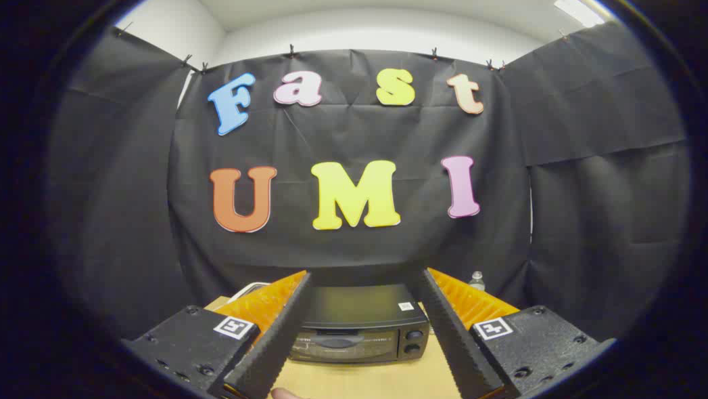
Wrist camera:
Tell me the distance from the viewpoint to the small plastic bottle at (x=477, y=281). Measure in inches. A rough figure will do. 20 in
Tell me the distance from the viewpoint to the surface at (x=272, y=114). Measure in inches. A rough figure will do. 34 in
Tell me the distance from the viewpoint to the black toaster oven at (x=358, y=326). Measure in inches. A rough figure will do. 15 in
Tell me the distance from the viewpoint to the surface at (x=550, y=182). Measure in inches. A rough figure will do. 28 in
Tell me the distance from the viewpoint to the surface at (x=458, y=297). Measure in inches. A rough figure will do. 4 in
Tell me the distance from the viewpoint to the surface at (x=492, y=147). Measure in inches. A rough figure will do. 34 in
